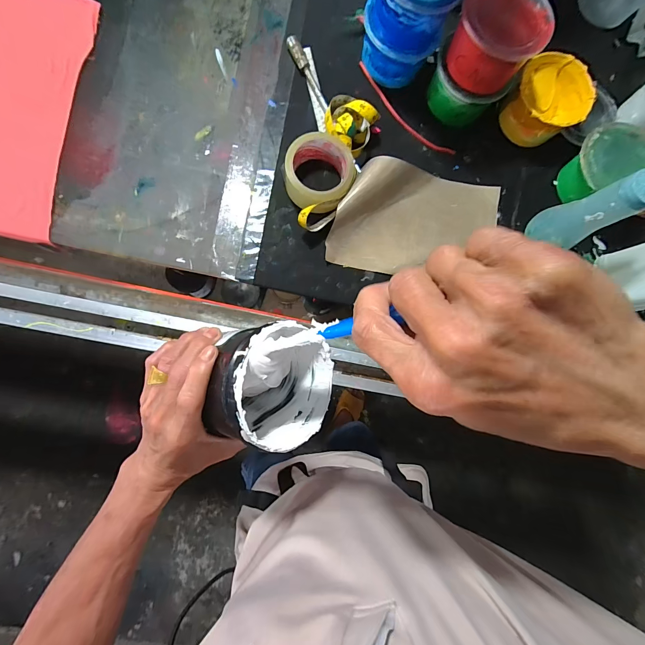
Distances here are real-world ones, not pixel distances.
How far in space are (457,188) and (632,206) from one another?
0.216m

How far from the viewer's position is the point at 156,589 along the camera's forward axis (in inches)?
44.22

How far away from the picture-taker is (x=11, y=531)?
110.5cm

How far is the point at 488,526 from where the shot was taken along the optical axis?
126.2 centimetres

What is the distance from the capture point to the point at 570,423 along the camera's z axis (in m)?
0.121

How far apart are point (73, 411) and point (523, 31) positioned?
1.586 meters

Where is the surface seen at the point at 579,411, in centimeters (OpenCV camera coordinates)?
(9.4, 3.3, 11.9)

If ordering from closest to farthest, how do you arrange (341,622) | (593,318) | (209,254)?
(593,318), (341,622), (209,254)

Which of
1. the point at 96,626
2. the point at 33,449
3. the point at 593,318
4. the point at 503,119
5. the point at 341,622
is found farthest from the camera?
the point at 33,449

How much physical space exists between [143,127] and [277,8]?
0.291 metres

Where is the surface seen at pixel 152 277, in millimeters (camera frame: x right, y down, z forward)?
(-644, -171, 1228)

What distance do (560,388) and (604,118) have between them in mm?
693

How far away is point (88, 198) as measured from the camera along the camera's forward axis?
18.23 inches

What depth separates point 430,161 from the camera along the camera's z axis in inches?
20.33

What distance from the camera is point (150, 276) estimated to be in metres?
1.234

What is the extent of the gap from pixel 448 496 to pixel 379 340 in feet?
4.738

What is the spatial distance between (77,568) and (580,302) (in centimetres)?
41.0

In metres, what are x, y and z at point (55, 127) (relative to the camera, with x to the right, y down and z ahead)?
(-0.383, -0.280, 0.464)

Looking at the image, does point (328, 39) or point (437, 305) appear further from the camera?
point (328, 39)

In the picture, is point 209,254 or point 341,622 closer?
point 341,622

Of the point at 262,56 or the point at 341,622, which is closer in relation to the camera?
the point at 341,622

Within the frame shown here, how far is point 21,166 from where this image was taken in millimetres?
455

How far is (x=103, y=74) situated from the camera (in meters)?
0.483
